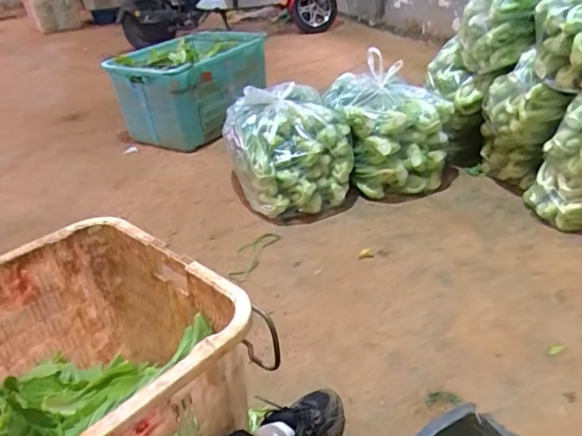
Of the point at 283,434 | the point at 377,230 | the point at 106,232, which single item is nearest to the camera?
the point at 283,434

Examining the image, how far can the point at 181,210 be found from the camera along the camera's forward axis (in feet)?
5.697

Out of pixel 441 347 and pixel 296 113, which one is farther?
pixel 296 113

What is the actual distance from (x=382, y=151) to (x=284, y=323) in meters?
0.646

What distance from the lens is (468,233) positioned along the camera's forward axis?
4.725 ft

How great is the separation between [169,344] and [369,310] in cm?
47.7

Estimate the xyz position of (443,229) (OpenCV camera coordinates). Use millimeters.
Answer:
(450, 33, 1483)

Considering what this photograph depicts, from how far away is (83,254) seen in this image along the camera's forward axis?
97.7 cm

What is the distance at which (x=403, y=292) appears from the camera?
1.242 metres

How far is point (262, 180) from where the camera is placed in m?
1.587

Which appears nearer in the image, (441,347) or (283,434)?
(283,434)

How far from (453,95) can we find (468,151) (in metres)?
0.230

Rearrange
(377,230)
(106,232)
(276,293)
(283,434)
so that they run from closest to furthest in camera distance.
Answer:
(283,434) → (106,232) → (276,293) → (377,230)

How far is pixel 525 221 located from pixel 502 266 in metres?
0.246

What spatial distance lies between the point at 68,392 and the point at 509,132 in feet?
4.453

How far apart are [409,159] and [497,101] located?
1.031ft

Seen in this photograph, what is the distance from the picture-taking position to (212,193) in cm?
177.1

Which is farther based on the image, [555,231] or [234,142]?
[234,142]

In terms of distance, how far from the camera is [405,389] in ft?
3.303

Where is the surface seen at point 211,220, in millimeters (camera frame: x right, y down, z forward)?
(-266, 8, 1693)

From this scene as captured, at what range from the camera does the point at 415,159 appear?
1.611 meters

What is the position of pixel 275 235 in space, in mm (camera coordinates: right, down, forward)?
(-47, 52, 1522)

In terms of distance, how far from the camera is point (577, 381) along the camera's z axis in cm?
98.4
